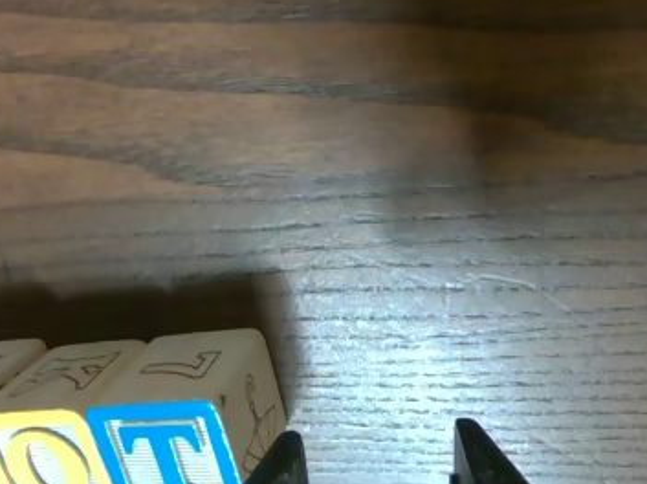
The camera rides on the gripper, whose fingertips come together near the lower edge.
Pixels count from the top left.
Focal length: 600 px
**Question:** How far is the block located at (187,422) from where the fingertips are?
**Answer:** About 41 mm

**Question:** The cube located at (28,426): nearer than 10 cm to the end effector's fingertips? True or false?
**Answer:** True

